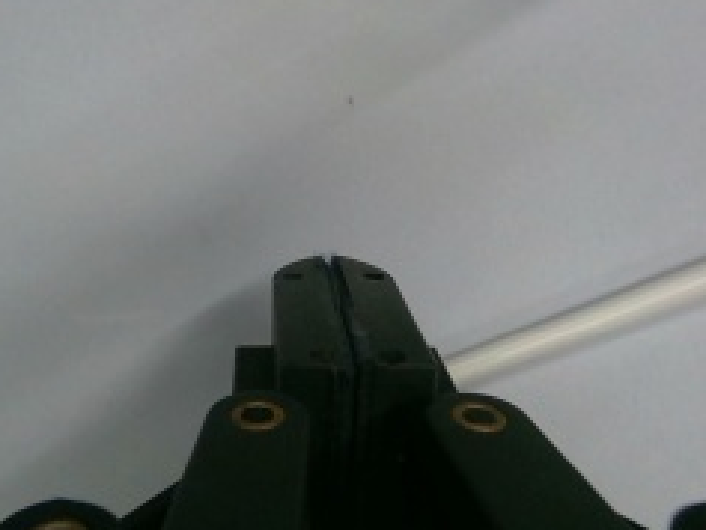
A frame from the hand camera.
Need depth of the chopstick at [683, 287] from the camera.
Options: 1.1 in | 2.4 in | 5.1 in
5.1 in
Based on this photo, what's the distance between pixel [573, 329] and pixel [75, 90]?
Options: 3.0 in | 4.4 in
4.4 in
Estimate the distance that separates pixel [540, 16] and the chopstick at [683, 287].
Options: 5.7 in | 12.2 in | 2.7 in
2.7 in
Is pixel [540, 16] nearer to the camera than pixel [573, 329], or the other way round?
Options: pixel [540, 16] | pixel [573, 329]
pixel [573, 329]
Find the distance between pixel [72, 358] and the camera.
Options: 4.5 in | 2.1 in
4.5 in
